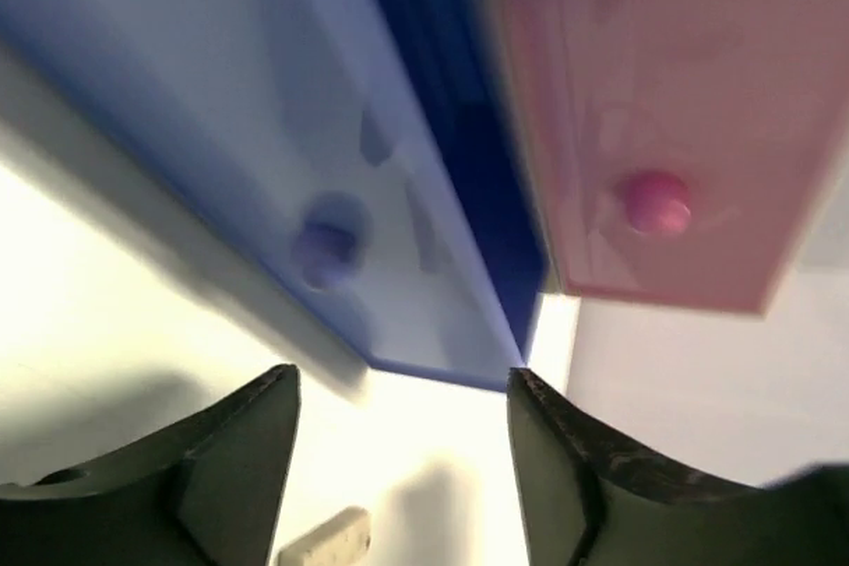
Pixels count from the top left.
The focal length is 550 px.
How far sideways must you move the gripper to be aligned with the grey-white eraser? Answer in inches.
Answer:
1.4 in left
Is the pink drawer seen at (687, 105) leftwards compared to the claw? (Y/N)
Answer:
N
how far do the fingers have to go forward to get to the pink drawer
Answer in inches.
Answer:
1.8 in
